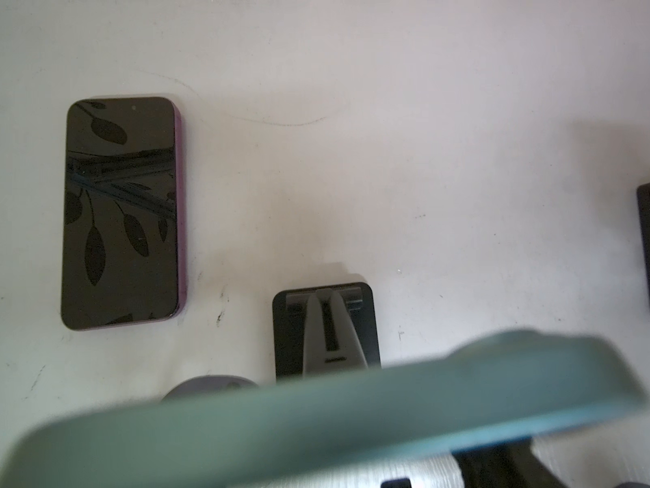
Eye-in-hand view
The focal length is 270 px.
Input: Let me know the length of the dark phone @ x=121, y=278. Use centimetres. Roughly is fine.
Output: Taking its longest dimension, the dark phone @ x=121, y=278 measures about 15 centimetres.
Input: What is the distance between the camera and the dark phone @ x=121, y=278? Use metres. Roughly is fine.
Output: The dark phone @ x=121, y=278 sits 0.18 metres from the camera.
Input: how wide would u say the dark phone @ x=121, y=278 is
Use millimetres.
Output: The width across the dark phone @ x=121, y=278 works out to 74 millimetres.
